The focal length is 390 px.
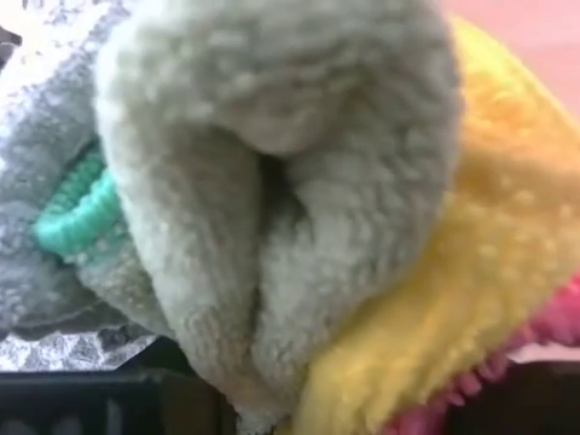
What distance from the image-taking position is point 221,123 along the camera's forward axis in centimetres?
5.5

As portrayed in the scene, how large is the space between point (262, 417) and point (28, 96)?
71 mm

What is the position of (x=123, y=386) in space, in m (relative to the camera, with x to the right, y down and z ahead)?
(-0.015, 0.015, 0.034)

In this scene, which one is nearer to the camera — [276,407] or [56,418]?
[56,418]

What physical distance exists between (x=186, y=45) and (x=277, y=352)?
4.8cm

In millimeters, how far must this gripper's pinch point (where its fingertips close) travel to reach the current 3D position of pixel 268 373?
44

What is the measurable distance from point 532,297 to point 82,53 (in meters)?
0.08

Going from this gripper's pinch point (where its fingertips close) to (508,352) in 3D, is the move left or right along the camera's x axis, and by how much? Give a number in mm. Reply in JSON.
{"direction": "right", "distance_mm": 33}

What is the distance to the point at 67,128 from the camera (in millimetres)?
65

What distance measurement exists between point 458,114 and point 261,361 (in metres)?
0.05

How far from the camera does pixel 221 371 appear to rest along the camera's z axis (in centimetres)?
6.6

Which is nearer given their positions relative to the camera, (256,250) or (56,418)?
(56,418)

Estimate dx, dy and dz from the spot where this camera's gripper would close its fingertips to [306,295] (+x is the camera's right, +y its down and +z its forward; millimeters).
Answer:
(3, -7, -47)

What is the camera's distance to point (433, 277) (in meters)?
0.06

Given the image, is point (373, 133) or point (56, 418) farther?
point (373, 133)

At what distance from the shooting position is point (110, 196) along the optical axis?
0.211 feet

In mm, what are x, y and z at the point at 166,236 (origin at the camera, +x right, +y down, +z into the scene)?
(-19, 3, 60)

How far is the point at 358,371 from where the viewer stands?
6.2cm

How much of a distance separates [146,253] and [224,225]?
14 mm

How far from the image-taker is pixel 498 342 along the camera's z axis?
0.06 meters

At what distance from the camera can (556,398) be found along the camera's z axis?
45 mm

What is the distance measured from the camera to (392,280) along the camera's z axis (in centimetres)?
6.2

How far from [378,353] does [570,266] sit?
0.105 feet

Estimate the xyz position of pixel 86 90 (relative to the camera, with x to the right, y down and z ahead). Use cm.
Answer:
(-3.5, -2.2, 6.4)
